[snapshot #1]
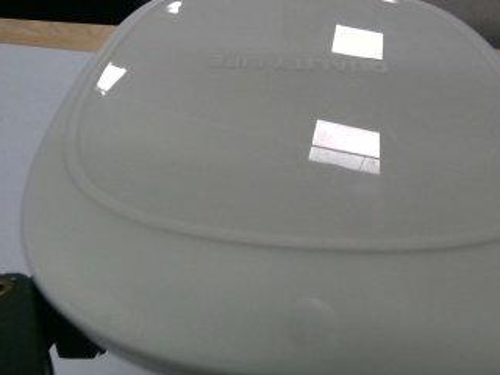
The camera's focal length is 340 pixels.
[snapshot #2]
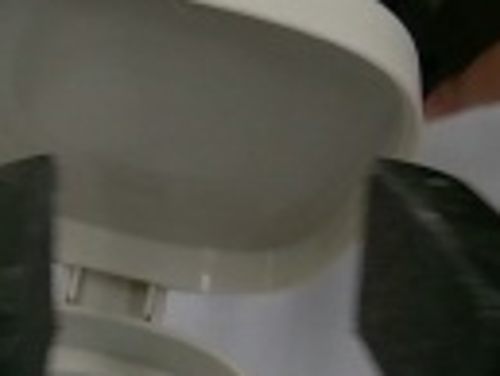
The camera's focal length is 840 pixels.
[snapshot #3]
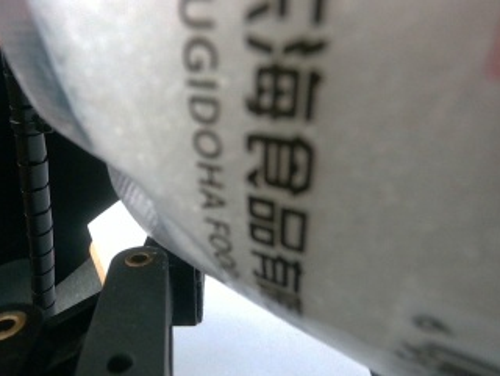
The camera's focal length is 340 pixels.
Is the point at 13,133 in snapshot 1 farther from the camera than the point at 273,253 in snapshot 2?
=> yes
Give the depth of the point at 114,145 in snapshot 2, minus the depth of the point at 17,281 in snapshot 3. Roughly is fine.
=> -0.10 metres
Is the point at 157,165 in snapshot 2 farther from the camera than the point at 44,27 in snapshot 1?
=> no
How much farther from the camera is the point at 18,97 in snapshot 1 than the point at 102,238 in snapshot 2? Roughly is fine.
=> 0.10 metres
